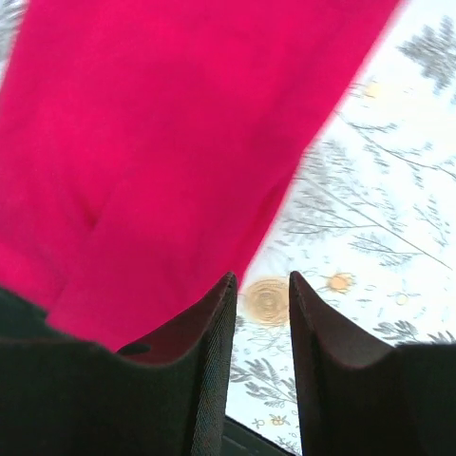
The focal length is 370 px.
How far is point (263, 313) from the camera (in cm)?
28.5
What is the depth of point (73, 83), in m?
0.239
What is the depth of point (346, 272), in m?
0.271
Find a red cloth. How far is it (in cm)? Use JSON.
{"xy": [154, 123], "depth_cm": 24.2}
